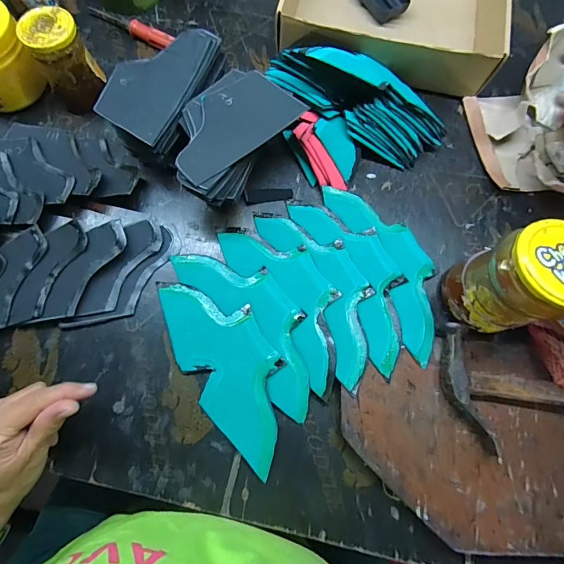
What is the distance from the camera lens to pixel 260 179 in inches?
17.43

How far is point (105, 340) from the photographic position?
386mm

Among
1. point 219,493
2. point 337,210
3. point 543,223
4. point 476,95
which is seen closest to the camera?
point 543,223

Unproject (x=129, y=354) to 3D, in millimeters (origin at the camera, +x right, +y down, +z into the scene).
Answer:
(-159, 73, 386)

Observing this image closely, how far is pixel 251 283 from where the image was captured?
1.296 feet

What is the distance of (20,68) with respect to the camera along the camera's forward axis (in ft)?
1.28

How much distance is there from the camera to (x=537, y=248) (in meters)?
0.30

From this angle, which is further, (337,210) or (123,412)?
(337,210)

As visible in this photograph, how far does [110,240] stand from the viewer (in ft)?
1.27

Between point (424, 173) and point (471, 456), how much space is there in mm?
304

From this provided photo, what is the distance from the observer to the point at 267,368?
14.87 inches

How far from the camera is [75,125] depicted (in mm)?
438

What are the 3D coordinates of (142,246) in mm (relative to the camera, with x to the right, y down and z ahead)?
(-155, -40, 402)

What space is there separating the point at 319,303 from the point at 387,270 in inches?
3.22

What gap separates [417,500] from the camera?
354 millimetres

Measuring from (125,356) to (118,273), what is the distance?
88mm

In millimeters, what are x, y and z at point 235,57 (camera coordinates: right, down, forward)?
(-65, -308, 480)

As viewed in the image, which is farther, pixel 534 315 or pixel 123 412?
pixel 123 412

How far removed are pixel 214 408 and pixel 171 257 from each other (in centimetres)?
16.4

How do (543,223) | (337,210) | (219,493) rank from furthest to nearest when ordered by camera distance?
(337,210) > (219,493) > (543,223)

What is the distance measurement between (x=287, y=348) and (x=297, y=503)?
13.8cm

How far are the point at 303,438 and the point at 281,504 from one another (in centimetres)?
5.9

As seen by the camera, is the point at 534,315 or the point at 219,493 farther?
the point at 219,493
